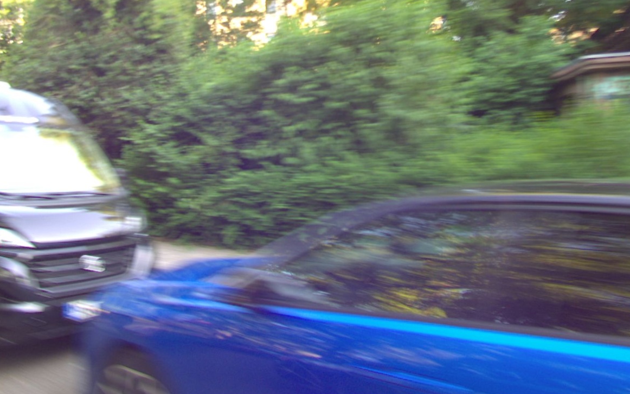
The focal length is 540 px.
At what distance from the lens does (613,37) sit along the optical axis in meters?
20.1

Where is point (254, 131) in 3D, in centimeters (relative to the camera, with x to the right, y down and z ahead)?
(-108, -113, 945)

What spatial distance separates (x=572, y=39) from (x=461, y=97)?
7558mm

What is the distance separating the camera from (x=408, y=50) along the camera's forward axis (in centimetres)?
916

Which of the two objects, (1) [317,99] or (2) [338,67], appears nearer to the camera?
(1) [317,99]

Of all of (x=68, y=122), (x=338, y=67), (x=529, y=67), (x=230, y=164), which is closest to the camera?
(x=68, y=122)

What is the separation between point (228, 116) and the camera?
10.1 m

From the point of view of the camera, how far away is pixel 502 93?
1263 centimetres

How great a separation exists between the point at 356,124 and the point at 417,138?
1139 mm

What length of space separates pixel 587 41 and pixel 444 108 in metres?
9.12

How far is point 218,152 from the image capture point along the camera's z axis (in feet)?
31.7

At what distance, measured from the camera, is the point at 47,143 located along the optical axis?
5279mm

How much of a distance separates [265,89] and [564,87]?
6.66 metres

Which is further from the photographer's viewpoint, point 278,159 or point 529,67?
point 529,67

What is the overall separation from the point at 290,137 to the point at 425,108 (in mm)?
2241

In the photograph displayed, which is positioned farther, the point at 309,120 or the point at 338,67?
the point at 338,67

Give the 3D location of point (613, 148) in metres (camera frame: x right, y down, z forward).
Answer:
(3.62, -0.59, 7.19)

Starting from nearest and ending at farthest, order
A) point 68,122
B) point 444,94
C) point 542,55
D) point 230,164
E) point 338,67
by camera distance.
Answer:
point 68,122 → point 444,94 → point 230,164 → point 338,67 → point 542,55

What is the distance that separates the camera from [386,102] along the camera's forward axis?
910 centimetres

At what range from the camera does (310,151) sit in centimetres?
864

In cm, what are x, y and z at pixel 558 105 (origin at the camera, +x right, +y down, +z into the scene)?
(544, -202, 1303)

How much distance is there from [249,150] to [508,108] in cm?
645

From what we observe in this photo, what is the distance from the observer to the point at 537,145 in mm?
7809
